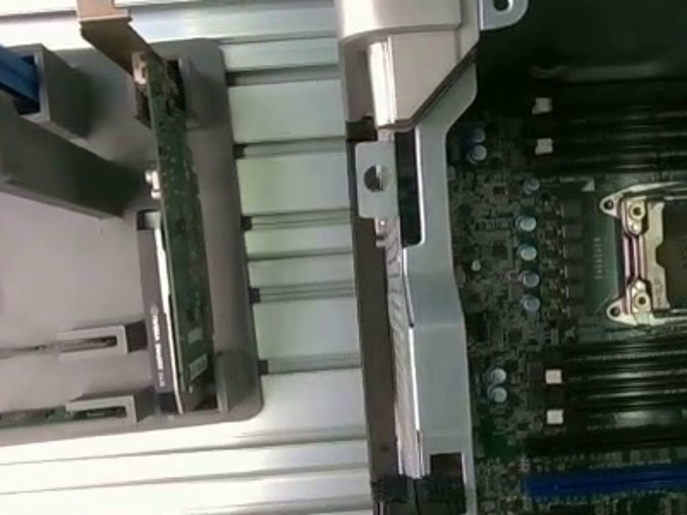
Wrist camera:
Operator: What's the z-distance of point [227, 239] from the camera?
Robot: 36.9cm
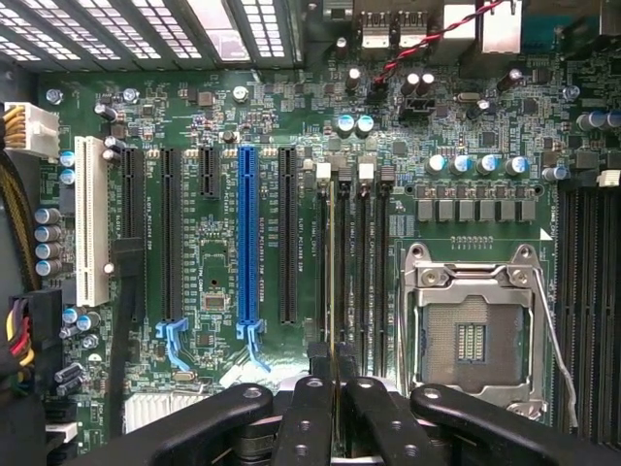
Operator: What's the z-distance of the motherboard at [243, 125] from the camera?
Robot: 20.0cm
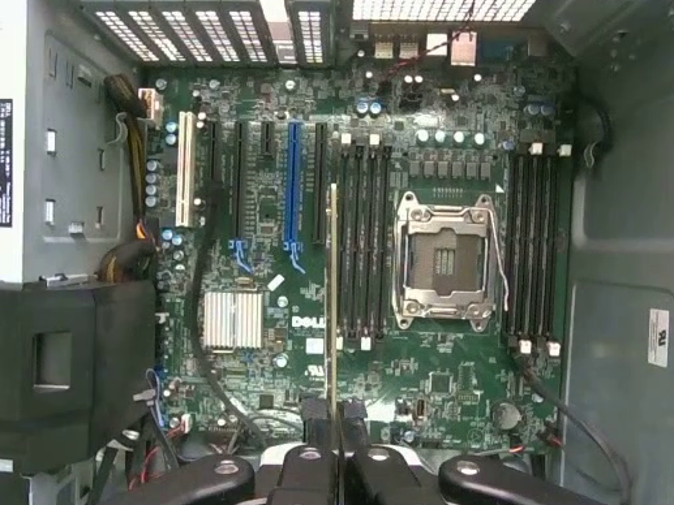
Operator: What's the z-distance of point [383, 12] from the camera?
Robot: 33.9cm
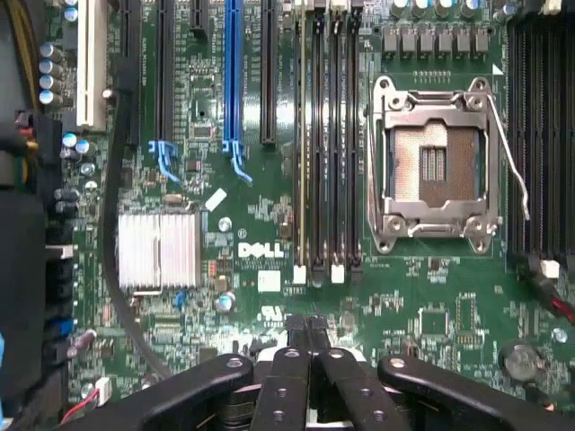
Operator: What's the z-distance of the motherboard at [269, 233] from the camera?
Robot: 20.7cm
